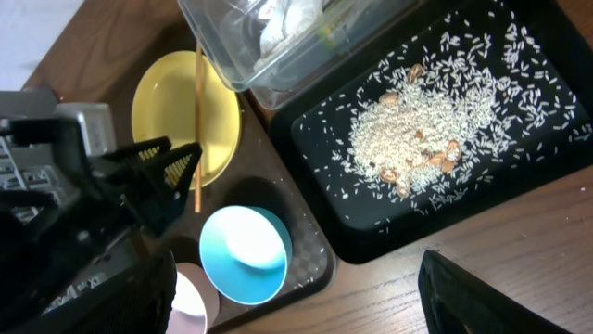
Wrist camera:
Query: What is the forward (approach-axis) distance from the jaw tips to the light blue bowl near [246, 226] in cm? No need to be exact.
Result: 26 cm
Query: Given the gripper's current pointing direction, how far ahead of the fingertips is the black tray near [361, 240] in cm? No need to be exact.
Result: 21 cm
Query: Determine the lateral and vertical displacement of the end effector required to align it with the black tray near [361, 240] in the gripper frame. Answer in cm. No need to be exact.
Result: 8 cm to the right, then 15 cm down
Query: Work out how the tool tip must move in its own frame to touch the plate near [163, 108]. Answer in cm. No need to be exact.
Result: 19 cm to the left, then 3 cm down, then 36 cm forward
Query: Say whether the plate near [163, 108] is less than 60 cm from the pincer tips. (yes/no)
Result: yes
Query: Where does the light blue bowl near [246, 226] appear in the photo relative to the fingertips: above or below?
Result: above
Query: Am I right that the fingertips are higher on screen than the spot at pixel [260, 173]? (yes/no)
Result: no
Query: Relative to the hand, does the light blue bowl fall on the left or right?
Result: left
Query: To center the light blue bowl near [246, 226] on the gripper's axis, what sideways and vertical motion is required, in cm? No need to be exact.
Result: 6 cm to the left, then 17 cm down
